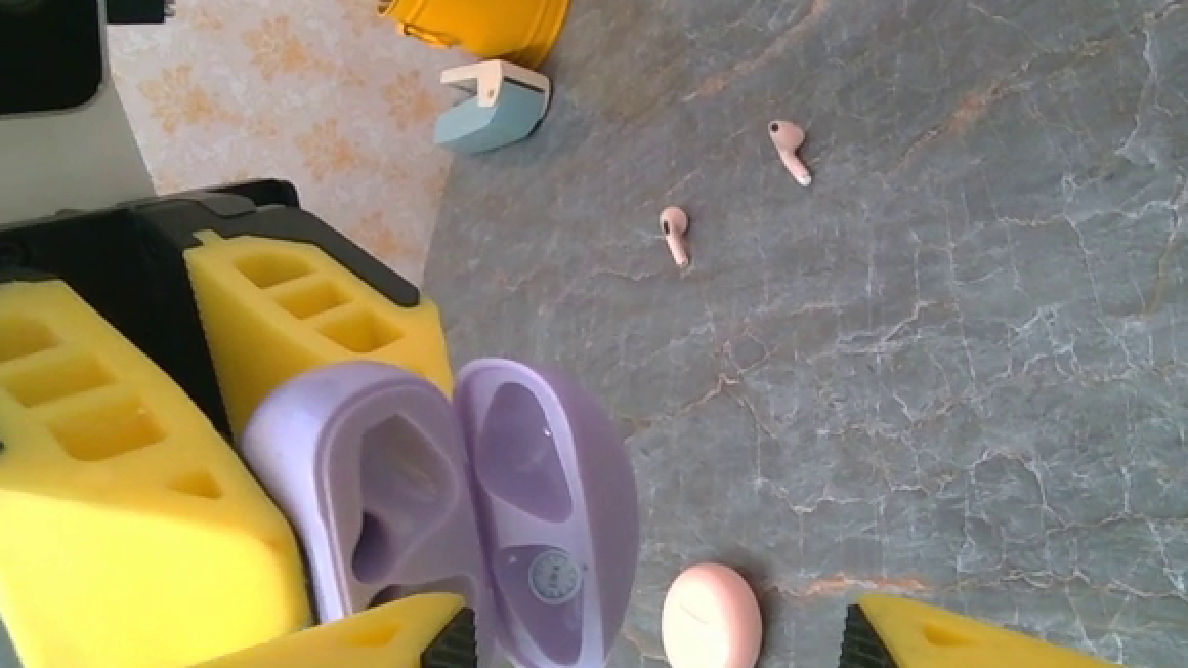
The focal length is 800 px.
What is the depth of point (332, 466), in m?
0.091
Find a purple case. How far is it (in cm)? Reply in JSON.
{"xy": [494, 498], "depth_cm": 10.8}
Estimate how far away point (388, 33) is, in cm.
76.5
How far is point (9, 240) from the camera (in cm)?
13.0
